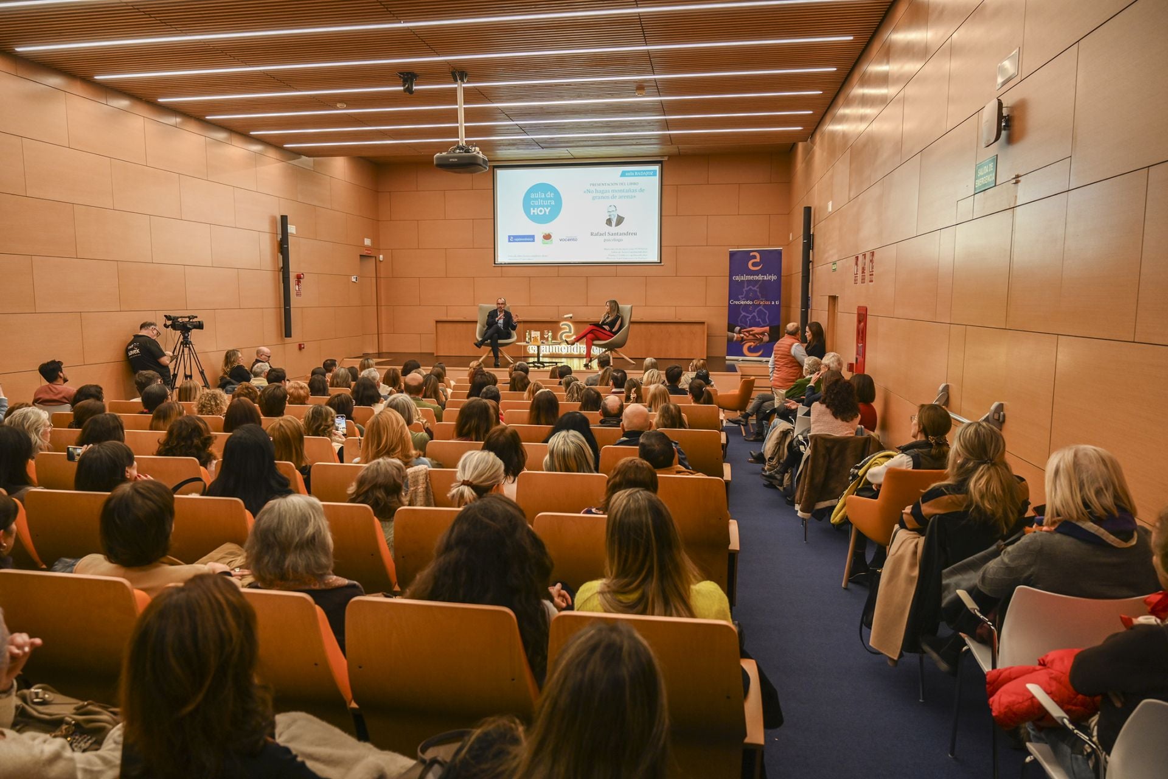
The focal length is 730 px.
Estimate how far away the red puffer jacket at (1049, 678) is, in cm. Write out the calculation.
Edges: (1001, 726), (1097, 697)
Physical span ≈ 28.9 cm
Span in pixels = √((1097 - 1001)² + (726 - 697)²) = 100 px
Depth = focal length × physical span / span in pixels = 730 × 28.9 / 100 = 211.0 cm
